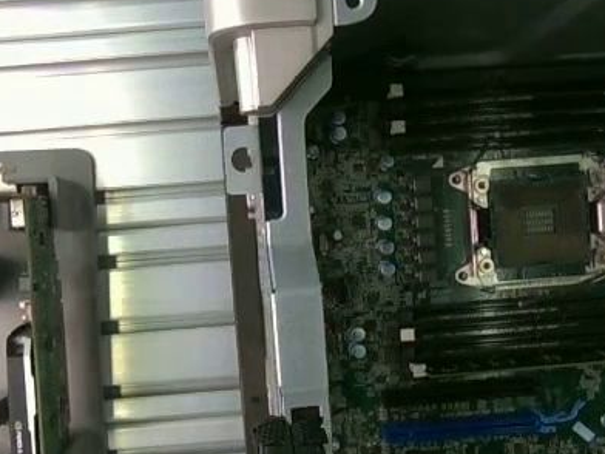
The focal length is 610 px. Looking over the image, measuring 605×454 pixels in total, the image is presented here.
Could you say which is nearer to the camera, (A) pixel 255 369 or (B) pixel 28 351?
(B) pixel 28 351

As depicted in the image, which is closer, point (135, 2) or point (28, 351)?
point (28, 351)

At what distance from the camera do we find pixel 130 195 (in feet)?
1.191

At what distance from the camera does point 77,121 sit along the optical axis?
36.2 centimetres

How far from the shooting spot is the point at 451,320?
357 millimetres

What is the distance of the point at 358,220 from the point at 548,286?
0.118 meters

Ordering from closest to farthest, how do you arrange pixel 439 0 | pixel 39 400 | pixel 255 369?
pixel 439 0 → pixel 39 400 → pixel 255 369

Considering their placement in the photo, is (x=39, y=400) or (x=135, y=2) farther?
(x=135, y=2)

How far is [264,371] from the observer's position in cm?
34.9

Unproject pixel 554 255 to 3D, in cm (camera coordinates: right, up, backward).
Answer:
(14.7, -1.7, -36.5)

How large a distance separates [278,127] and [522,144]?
20.0cm

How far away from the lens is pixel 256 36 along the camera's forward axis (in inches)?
8.09

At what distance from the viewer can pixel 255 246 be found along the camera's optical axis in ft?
1.144

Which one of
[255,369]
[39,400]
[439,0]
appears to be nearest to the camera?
[439,0]

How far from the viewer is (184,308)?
364mm

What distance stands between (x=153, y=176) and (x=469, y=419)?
237mm

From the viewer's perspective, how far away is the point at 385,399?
354 millimetres

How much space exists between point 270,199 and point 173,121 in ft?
0.561

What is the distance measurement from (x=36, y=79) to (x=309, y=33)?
0.226 m

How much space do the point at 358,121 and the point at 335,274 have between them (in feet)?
0.291

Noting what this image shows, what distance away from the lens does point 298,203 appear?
21.8 cm

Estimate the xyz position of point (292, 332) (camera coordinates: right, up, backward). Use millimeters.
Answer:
(-4, -35, -201)

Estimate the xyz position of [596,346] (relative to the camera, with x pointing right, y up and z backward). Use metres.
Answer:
(0.172, -0.071, -0.366)
